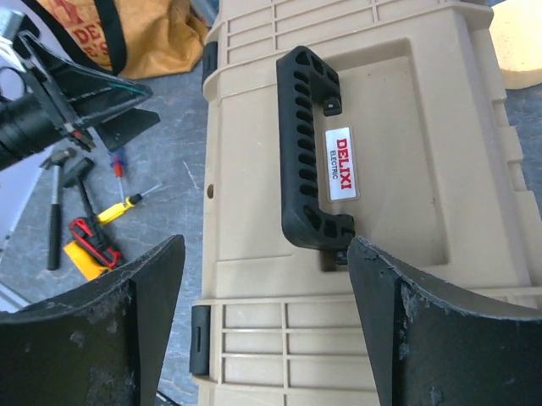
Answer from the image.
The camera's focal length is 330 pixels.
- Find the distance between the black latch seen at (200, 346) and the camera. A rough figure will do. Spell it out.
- Twenty-five centimetres.
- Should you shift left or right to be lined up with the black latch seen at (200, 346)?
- Left.
